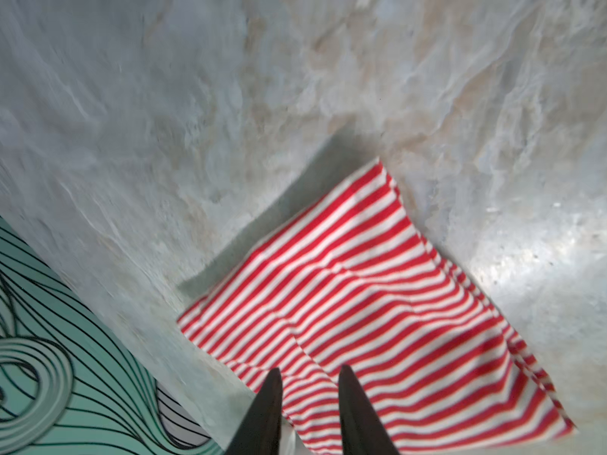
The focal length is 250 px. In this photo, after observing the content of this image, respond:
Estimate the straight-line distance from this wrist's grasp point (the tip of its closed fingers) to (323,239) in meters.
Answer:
0.080

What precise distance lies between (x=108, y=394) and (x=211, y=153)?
339 mm

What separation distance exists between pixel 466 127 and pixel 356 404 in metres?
0.131

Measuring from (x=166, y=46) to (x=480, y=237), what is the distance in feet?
0.727

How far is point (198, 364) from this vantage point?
0.985 ft

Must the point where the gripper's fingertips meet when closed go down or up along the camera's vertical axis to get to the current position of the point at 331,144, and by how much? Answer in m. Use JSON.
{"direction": "up", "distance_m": 0.099}

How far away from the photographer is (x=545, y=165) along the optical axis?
0.408ft

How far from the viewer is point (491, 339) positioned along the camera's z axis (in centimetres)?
15.8

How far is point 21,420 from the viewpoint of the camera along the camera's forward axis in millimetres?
272

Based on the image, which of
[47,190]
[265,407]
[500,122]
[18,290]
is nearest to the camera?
[265,407]

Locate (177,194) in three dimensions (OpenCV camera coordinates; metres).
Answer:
(-0.101, -0.025, 0.209)

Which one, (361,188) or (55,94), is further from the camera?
(55,94)

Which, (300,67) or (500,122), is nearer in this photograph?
(500,122)

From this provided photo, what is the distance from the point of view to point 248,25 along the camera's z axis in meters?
0.145

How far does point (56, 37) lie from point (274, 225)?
0.198 metres

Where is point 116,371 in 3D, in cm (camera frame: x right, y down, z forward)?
(-24.8, 17.9, 34.3)

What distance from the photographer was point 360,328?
0.601 ft

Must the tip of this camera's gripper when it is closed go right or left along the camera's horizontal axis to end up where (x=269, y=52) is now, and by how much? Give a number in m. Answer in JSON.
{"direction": "left", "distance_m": 0.021}

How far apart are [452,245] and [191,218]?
194mm

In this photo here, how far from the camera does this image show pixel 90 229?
26.4 cm

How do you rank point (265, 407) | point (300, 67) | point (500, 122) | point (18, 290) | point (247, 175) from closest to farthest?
point (265, 407), point (500, 122), point (300, 67), point (247, 175), point (18, 290)

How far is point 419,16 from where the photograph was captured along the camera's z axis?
11.9cm

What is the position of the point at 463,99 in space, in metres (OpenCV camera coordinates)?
(0.080, -0.059, 0.126)

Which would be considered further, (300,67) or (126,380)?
(126,380)

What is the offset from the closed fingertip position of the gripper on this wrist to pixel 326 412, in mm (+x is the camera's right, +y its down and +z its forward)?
(20, 112, 147)

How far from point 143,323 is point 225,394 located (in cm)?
12.4

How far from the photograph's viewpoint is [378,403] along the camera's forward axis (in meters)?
0.195
